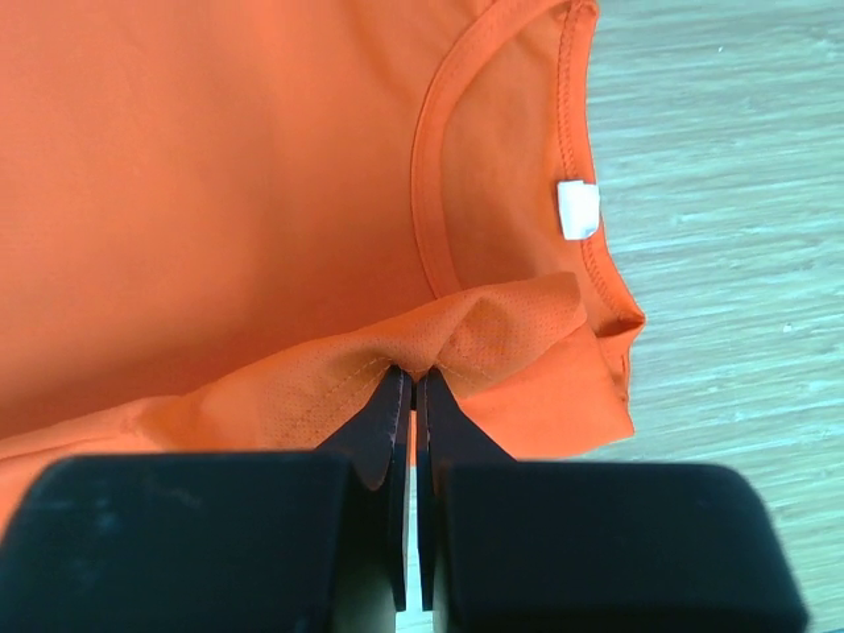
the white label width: 1.8 centimeters
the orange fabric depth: 14.9 centimeters
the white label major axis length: 2.7 centimeters
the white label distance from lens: 23.4 centimeters
